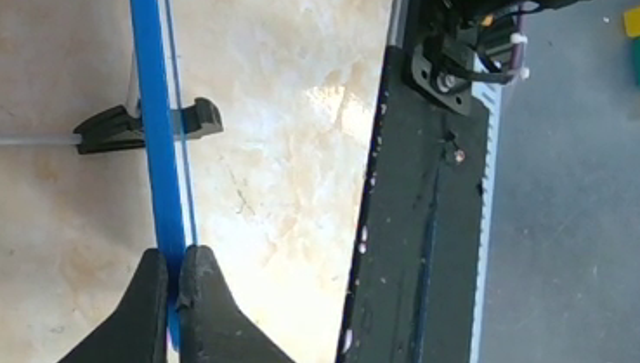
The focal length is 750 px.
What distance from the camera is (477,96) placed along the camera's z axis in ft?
1.991

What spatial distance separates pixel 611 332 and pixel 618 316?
23 millimetres

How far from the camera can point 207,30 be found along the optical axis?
1.360 feet

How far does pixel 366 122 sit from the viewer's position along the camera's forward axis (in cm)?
50.6

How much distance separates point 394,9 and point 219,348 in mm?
485

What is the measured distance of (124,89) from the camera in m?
0.365

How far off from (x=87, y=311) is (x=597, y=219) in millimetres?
516

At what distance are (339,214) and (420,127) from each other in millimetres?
109

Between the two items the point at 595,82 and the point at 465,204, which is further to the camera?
the point at 595,82

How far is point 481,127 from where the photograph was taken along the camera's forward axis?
0.600m

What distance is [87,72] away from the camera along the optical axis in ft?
1.152

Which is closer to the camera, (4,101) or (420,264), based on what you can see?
(4,101)

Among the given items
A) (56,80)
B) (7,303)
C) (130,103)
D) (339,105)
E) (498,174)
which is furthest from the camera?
(498,174)

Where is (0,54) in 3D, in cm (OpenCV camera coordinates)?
(-14.4, -5.7, 31.8)

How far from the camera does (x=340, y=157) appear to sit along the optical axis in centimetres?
48.2

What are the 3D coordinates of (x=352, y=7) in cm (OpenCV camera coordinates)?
(2.0, -11.7, 51.6)

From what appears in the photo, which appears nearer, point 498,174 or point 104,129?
point 104,129

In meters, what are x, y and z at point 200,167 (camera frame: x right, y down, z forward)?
(-0.064, -0.007, 0.395)

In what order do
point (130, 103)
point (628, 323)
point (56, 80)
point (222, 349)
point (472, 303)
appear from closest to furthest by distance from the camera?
point (222, 349), point (56, 80), point (130, 103), point (472, 303), point (628, 323)

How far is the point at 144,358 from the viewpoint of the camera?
88 mm

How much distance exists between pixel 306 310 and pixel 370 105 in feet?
0.497

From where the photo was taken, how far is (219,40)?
42.1 cm

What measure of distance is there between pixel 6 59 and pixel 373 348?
0.277 metres
